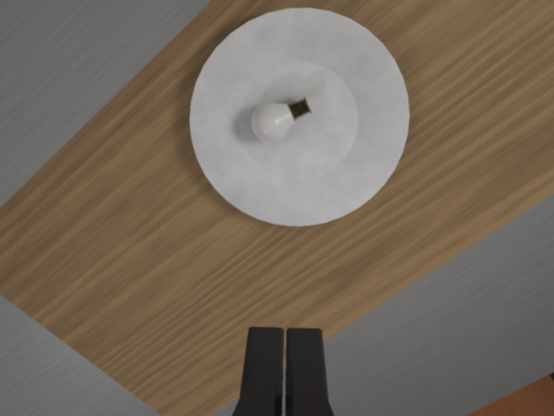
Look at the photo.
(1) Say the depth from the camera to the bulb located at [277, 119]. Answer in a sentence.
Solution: The camera is 312 mm from the bulb located at [277, 119].
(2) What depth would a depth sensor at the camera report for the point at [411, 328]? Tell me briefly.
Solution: Roughly 429 mm from the viewpoint.
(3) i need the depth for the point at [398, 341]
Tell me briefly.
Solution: 435 mm from the camera.
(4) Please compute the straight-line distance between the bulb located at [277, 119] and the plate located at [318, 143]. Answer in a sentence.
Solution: I'd say 49 mm.
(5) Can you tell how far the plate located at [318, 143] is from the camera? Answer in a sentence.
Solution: I'd estimate 346 mm.
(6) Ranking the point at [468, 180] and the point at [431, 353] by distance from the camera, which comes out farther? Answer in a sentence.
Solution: My answer is the point at [431, 353].
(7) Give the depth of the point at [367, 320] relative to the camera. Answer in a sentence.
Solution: Its depth is about 424 mm.
